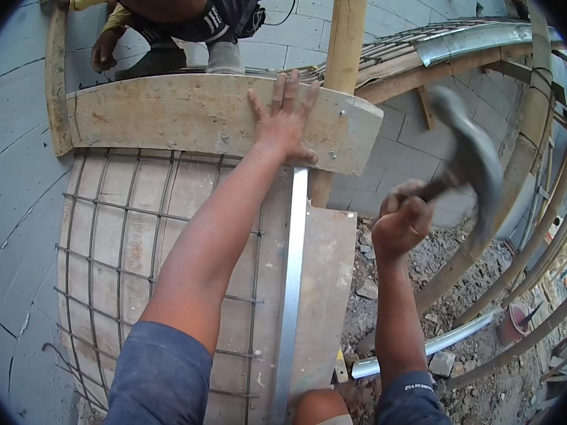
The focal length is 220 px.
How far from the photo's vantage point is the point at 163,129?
410 millimetres

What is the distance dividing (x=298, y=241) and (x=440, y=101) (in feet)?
1.237

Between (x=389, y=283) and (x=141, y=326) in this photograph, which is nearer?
(x=141, y=326)

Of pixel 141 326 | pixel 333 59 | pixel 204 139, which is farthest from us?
pixel 204 139

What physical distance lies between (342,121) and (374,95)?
133 mm

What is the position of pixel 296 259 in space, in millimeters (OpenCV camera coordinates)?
(27, 97, 445)

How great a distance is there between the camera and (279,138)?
1.171ft

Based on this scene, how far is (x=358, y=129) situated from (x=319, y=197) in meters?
0.210

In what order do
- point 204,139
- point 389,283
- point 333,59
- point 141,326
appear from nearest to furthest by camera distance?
1. point 141,326
2. point 389,283
3. point 333,59
4. point 204,139

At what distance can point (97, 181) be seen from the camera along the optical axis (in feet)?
1.474

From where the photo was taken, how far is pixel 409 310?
0.268 metres

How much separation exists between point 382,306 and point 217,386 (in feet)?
1.543

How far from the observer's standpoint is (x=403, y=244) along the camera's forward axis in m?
0.234

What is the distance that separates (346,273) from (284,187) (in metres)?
0.272

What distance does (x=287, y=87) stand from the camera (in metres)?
0.358

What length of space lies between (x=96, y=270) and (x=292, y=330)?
555 mm

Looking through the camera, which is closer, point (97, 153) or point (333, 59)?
point (333, 59)

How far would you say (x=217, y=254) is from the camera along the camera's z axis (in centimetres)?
22.7

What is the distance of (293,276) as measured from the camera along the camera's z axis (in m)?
0.440

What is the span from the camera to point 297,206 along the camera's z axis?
0.467m

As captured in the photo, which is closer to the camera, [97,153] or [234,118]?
[234,118]

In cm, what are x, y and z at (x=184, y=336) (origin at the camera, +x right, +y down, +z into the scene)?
(-9.0, 11.4, 16.1)

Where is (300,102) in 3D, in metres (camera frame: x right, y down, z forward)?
(0.033, -0.208, 0.372)
